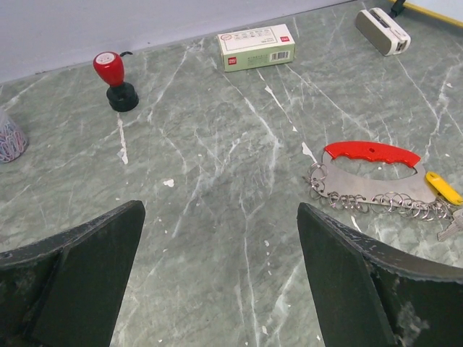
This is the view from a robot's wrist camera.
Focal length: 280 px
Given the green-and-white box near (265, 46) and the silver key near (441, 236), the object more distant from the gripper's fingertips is the green-and-white box.
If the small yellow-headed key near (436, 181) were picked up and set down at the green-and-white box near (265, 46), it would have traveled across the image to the left.
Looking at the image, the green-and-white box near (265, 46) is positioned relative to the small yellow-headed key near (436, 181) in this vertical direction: up.
